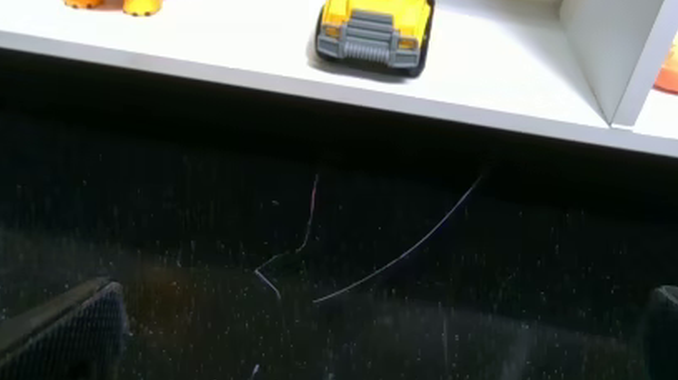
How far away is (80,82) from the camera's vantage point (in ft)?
1.464

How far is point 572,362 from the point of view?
0.276 meters

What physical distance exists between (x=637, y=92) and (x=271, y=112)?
10.44 inches

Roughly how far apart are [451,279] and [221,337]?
0.429 feet

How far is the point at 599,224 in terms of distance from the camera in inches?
14.20

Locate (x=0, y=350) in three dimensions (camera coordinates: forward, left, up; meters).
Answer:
(0.074, 0.045, -0.021)

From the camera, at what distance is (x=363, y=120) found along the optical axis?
434mm

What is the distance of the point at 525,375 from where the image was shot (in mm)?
268

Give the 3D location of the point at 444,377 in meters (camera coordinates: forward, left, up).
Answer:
(0.263, -0.051, -0.090)

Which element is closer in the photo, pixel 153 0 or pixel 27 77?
pixel 153 0

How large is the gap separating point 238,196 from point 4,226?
0.444 feet

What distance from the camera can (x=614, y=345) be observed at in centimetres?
28.5

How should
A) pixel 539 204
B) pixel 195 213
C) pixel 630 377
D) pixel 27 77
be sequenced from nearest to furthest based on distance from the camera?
pixel 630 377
pixel 195 213
pixel 539 204
pixel 27 77

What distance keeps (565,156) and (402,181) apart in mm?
142

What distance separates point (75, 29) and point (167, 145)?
10.2 centimetres

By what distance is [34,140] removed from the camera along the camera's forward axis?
382mm

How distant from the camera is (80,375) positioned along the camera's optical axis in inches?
3.57

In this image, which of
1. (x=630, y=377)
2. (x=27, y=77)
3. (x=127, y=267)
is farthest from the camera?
(x=27, y=77)

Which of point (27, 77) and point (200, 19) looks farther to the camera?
point (27, 77)

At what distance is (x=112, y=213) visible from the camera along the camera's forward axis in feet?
1.093

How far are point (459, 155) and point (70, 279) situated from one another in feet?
0.896

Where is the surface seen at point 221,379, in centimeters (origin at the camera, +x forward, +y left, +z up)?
(25.4, 5.3, -8.7)

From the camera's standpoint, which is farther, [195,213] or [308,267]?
[195,213]
